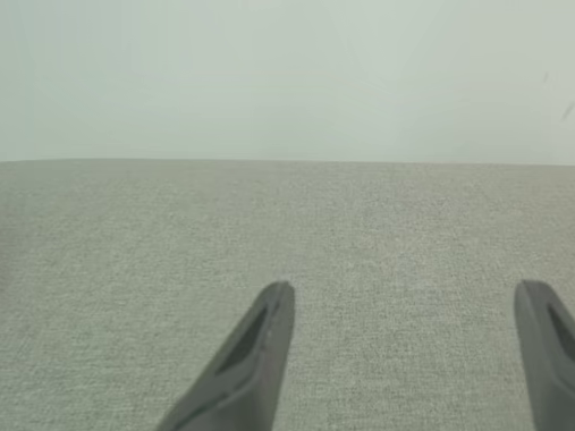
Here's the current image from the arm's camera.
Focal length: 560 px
Input: If I drew a straight line from pixel (183,119) to pixel (47,285), how long would it be? Use cm. Roughly is fine. Use a full sentence.
Output: Measured point to point, pixel (183,119) and pixel (47,285) are 34 centimetres apart.
Input: How much is the distance from pixel (234,186) to pixel (388,212)? Use cm. Roughly is fine. Use a full sentence.
Output: Taking depth into account, pixel (234,186) and pixel (388,212) are 11 centimetres apart.
Input: depth from camera for pixel (360,150)
Use cm. Roughly is fine. Use a full sentence.
Output: The depth of pixel (360,150) is 60 centimetres.
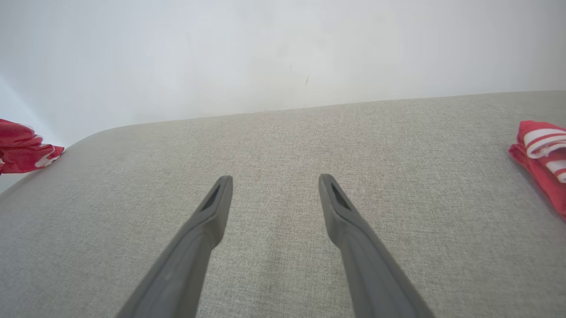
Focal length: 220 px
Input: If I drew a straight line from pixel (55,290) to pixel (453,86), how long would it be? Use cm. Roughly is fine. Use a full sentence.
Output: Measured point to point, pixel (55,290) and pixel (453,86) are 66 centimetres apart.
Input: How much is the distance from pixel (48,207) to pixel (238,160)? Use cm. Roughly is fine. Use a full sentence.
Output: Taking depth into account, pixel (48,207) and pixel (238,160) are 26 centimetres apart.
Input: depth from camera for pixel (238,160)
Use cm. Roughly is fine. Use a full sentence.
Output: The depth of pixel (238,160) is 26 centimetres.
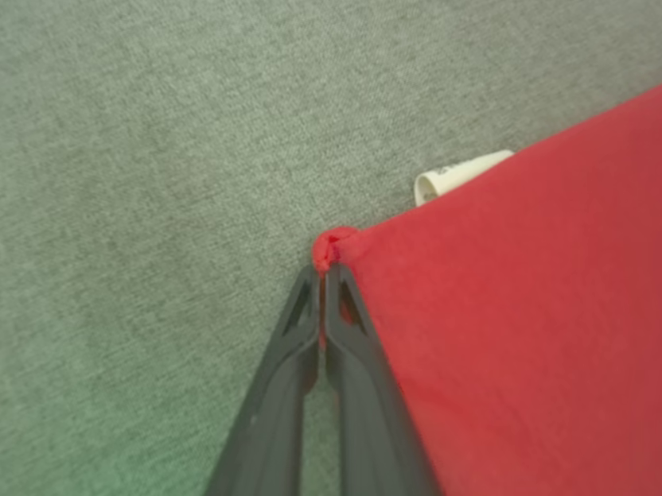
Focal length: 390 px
Input: If I drew a straight line from pixel (6,80) to pixel (118,377), how long would it be? Use cm. Roughly is fine. Use a full sentence.
Output: Measured point to point, pixel (6,80) and pixel (118,377) are 9 centimetres apart.
Input: How much is the distance from pixel (602,273) to pixel (127,197)? Use cm. Roughly is fine. Use a full sentence.
Output: Taking depth into account, pixel (602,273) and pixel (127,197) are 13 centimetres apart.
Input: depth from camera for pixel (602,273)
Use cm. Roughly is fine. Use a full sentence.
Output: The depth of pixel (602,273) is 11 centimetres.
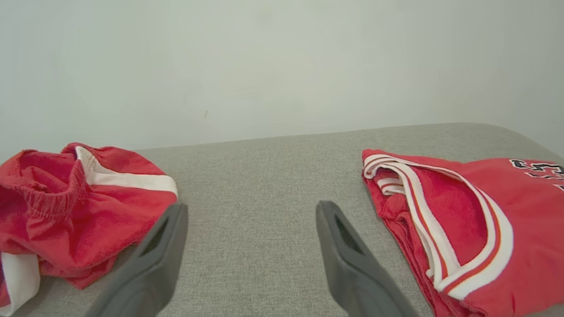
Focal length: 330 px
Input: If I drew a straight line from pixel (170,72) to pixel (283,282), how long would it be? Use cm. Roughly is fine. Use a full sentence.
Output: Measured point to point, pixel (170,72) and pixel (283,282) are 50 centimetres apart.
Input: How much is the distance from pixel (446,283) to pixel (559,112)? Use cm. Roughly is fine. Use a full sentence.
Output: Taking depth into account, pixel (446,283) and pixel (559,112) are 63 centimetres apart.
Input: depth from camera for pixel (559,112)
Use cm. Roughly is fine. Use a full sentence.
Output: The depth of pixel (559,112) is 63 centimetres.
